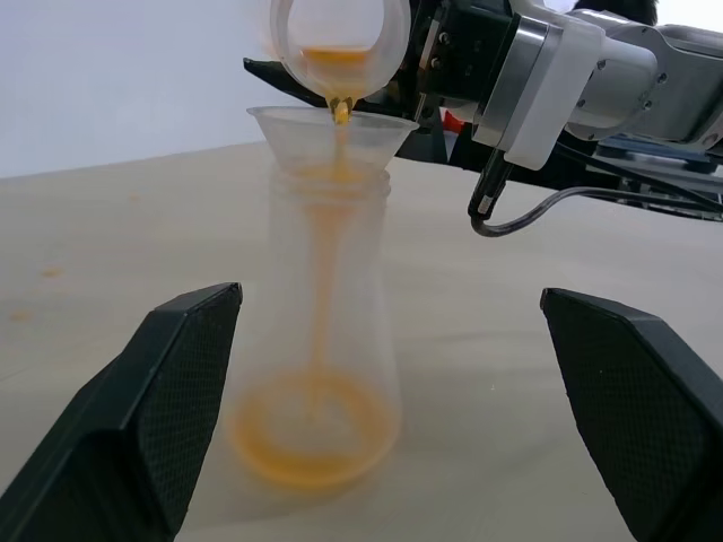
Am I right that the spot at 482,197 is closer to the camera than the spot at 539,57, or not? Answer in JSON.
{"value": false}

Can you measure the spot at 482,197 to the spot at 597,117? Measure in centimetres. Round it. Answer in JSON.
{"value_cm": 6}

So how far away from us is the spot at 597,443 in this picture? Measure in centimetres. Round it. Answer in JSON.
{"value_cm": 8}

